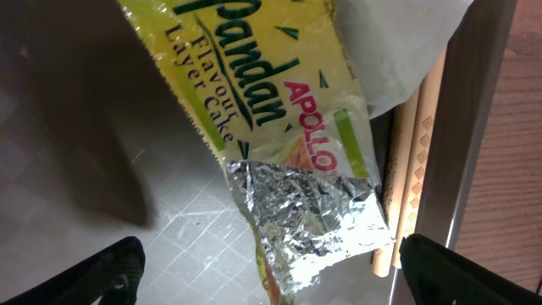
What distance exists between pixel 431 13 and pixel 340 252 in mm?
84

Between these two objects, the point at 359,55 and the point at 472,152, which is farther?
the point at 472,152

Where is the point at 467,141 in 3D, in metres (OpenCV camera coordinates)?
(0.088, -0.005, 0.123)

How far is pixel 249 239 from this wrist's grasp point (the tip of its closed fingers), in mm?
23

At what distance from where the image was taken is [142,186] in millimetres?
100

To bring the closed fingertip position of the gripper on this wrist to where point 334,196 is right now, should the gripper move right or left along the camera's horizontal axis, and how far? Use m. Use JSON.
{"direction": "right", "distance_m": 0.021}

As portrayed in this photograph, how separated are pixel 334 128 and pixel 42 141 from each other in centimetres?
9.5

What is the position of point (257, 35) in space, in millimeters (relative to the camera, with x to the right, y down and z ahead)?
(-4, -32, 75)

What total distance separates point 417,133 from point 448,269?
53mm

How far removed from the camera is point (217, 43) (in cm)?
7.5

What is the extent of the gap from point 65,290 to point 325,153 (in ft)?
0.242

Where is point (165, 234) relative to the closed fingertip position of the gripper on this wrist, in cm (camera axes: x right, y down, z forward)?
(-4.1, -0.2, 1.3)

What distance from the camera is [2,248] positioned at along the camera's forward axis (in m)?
0.098

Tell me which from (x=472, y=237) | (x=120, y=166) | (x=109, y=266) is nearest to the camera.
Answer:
(x=109, y=266)

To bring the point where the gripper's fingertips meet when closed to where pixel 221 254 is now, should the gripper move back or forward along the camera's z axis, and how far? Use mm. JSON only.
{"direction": "forward", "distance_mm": 20}

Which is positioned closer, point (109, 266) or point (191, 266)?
point (109, 266)

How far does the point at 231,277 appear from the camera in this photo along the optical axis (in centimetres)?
12.0

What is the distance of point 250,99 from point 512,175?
0.139 metres

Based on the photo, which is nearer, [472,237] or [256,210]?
[256,210]

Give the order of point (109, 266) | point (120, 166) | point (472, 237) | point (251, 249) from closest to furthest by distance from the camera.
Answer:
point (109, 266)
point (120, 166)
point (251, 249)
point (472, 237)

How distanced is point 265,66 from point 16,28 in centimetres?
7.3

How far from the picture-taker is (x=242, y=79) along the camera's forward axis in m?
0.078

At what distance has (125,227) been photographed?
104mm

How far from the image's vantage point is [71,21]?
0.081m

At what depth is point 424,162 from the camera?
0.366 feet

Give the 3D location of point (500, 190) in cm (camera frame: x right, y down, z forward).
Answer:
(11.3, 1.9, 13.6)

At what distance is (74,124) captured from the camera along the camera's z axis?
0.090 m
